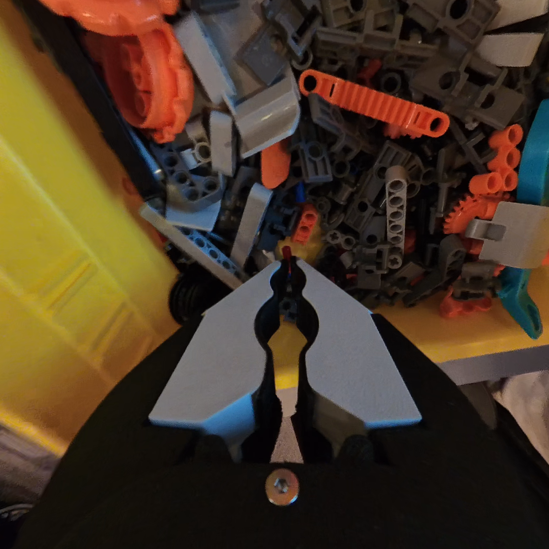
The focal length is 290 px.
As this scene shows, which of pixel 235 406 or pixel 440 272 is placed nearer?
pixel 235 406

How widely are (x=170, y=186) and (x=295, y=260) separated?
61mm

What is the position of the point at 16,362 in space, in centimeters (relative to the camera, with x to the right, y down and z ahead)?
(-7.1, 2.4, 8.3)

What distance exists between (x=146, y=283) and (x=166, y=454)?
9.1cm

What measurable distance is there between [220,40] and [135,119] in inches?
1.59

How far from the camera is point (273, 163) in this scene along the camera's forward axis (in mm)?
115

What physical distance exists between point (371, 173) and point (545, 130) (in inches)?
2.31

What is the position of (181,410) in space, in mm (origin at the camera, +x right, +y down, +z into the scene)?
(-22, 32, 67)

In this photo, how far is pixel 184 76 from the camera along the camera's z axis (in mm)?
96

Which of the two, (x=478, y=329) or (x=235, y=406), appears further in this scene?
(x=478, y=329)

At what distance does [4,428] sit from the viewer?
5.371 feet

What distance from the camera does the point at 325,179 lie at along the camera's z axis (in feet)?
0.355

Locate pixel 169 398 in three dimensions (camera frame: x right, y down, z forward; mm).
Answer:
(-25, 30, 70)

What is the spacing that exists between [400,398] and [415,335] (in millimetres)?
90

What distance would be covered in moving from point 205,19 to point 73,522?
0.135m

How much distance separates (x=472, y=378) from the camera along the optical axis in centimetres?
23.0

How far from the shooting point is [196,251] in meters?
0.134

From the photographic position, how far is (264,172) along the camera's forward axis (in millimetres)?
116

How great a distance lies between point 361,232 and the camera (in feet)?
0.438

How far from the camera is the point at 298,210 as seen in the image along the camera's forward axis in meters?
0.143
